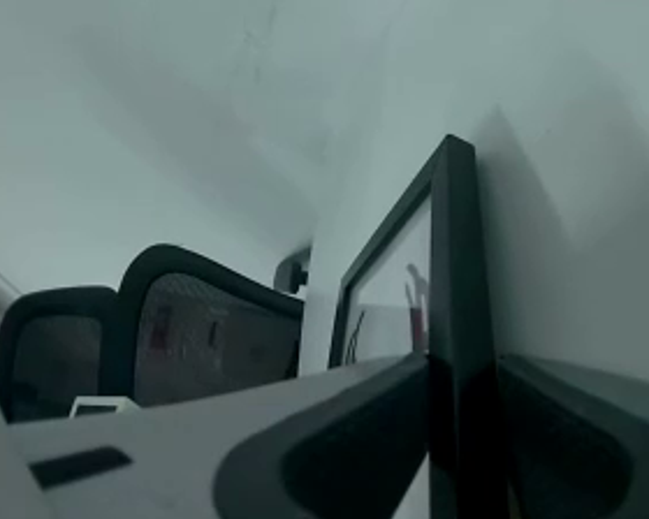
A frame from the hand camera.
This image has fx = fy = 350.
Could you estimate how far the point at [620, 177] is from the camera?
approximately 7.9 centimeters
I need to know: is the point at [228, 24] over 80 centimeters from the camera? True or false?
false
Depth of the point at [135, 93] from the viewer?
approximately 57.4 centimeters
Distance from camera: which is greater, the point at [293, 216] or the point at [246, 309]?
the point at [293, 216]
